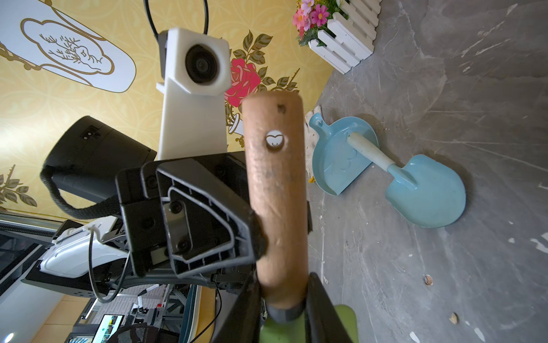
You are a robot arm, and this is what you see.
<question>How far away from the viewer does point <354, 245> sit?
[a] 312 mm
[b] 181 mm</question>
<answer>a</answer>
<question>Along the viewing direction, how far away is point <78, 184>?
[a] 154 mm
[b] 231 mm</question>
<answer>a</answer>
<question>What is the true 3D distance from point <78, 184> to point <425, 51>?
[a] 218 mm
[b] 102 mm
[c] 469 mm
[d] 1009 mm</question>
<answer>c</answer>
